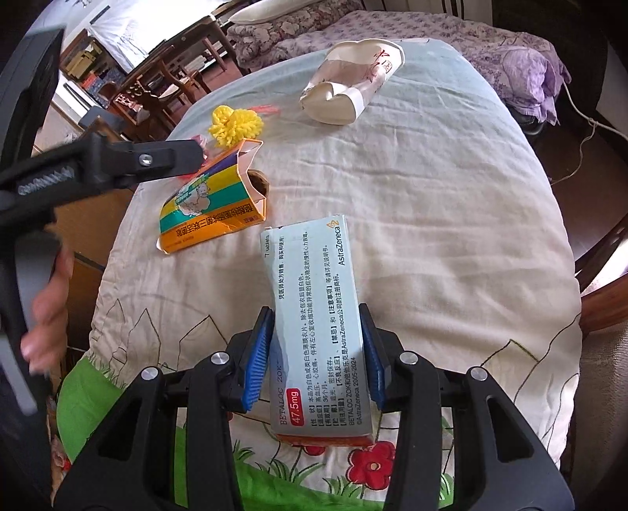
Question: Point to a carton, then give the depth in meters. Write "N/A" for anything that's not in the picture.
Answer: (212, 205), 0.159m

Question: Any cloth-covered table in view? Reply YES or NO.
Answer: YES

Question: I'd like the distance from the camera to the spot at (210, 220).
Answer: The depth is 0.167m.

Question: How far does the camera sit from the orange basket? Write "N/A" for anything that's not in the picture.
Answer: N/A

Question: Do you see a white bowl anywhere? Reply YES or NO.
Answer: NO

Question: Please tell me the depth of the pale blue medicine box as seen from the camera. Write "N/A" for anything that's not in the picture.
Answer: Its depth is about 0.099m.

